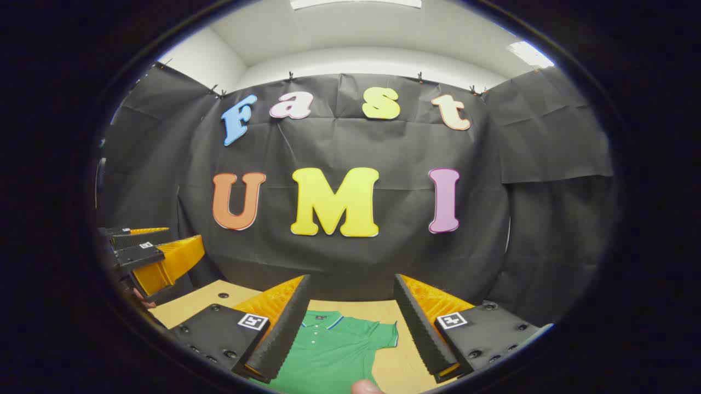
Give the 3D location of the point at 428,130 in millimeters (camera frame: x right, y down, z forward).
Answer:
(403, -421, 785)

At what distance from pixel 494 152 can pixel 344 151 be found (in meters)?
0.875

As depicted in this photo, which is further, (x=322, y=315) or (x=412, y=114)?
(x=412, y=114)

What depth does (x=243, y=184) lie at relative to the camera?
0.686 m

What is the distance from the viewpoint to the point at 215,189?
66.8 cm

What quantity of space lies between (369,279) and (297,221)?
40.1 centimetres

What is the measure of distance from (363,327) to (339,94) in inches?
48.27

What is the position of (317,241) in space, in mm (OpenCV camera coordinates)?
(-131, 178, 667)

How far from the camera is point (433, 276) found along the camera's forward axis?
66.6cm

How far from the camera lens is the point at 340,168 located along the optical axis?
2.373 ft

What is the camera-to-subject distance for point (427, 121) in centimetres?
80.2

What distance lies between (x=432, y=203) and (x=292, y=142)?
2.273ft

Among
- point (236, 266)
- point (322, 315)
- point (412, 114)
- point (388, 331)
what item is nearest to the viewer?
point (388, 331)

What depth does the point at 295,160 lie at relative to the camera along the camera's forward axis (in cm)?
72.1

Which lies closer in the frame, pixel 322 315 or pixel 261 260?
pixel 322 315

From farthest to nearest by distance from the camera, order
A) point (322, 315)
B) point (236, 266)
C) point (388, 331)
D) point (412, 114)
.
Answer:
1. point (412, 114)
2. point (236, 266)
3. point (322, 315)
4. point (388, 331)

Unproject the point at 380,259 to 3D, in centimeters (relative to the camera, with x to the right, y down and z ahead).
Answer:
(11.8, 26.3, 66.1)

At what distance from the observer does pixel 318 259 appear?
65.4cm

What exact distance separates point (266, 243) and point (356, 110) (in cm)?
84.2

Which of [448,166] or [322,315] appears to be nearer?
[322,315]

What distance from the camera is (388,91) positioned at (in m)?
0.838

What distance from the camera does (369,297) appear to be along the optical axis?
2.170 ft

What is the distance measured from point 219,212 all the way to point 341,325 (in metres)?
0.747
